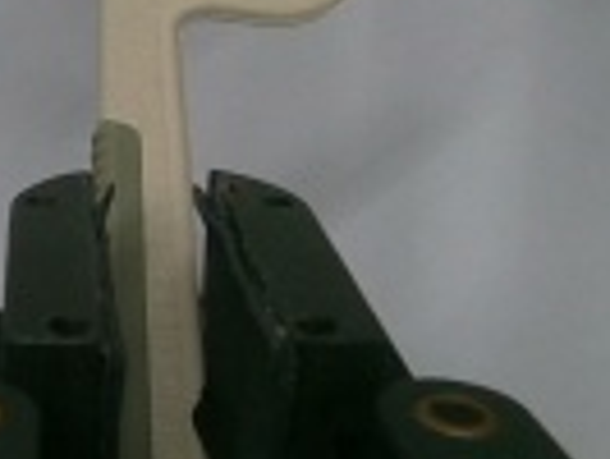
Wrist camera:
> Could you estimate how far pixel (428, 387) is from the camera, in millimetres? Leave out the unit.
80
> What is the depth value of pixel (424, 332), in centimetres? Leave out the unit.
17.1
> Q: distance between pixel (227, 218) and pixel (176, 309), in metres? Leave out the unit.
0.010
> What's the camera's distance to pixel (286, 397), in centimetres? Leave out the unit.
7.9
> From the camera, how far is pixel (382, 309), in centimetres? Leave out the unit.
17.3
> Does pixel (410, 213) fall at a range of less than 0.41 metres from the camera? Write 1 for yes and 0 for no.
1
